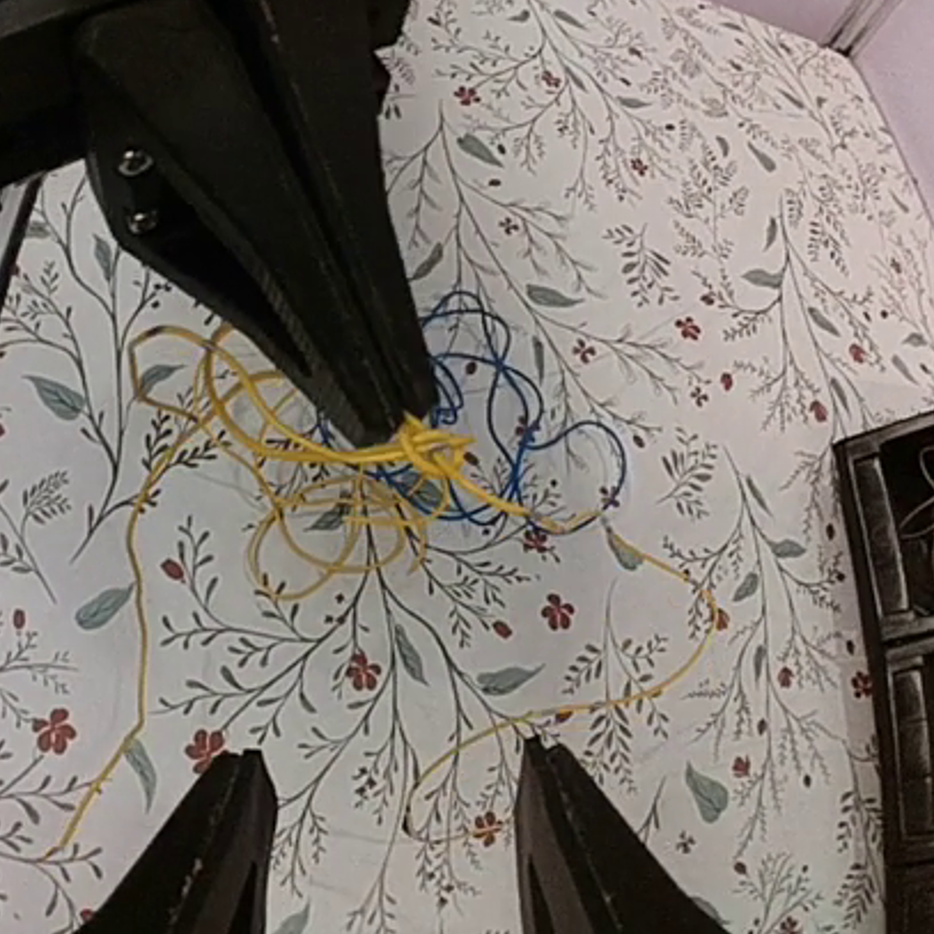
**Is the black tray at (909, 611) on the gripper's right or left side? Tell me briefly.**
Should be right.

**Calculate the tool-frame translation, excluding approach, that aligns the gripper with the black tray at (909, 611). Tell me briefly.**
Go 28.1 cm right and 16.6 cm down.

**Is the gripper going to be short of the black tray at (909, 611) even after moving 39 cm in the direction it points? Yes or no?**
No.

